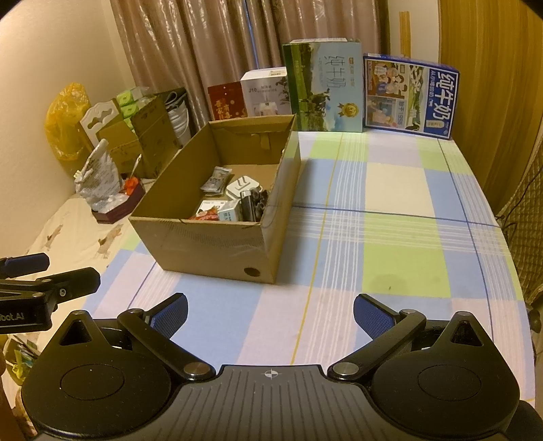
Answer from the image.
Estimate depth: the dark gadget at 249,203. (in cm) Around 46.0cm
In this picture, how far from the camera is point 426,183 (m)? Around 0.488m
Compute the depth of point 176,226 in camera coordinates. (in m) Around 0.323m
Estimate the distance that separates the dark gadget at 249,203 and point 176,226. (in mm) Around 168mm
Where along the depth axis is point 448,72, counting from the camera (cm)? Around 45.2cm
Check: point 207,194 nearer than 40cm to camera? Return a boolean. False
